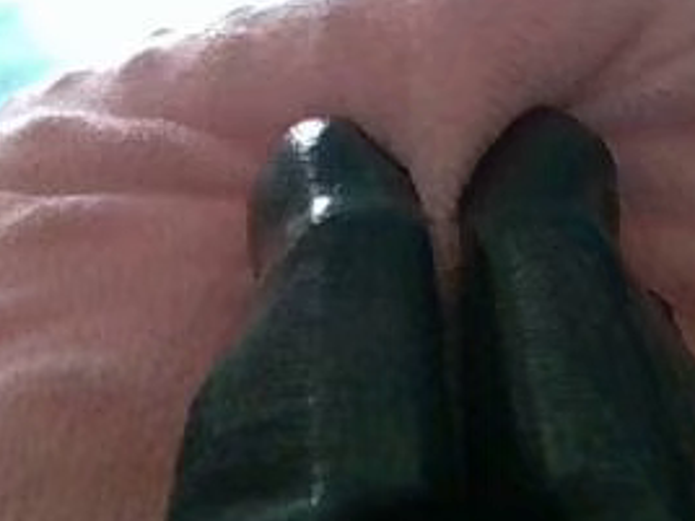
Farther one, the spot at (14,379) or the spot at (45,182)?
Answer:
The spot at (45,182) is further away.
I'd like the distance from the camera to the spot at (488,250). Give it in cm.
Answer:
It's roughly 7.8 cm from the lens.
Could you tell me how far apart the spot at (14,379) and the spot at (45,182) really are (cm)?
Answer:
About 4.0 cm apart.
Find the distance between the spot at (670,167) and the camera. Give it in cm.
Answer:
About 10.7 cm.
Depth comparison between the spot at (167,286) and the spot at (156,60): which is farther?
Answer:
The spot at (156,60).
